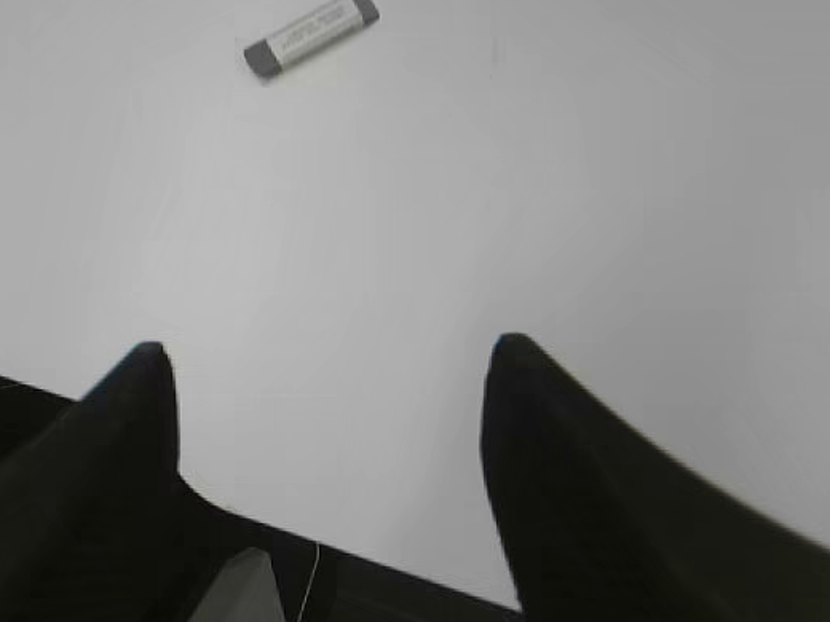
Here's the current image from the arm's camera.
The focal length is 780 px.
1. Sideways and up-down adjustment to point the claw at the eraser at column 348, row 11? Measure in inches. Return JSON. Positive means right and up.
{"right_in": 0.5, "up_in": 0.8}
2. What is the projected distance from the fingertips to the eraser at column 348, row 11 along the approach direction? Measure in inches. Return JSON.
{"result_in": 10.4}
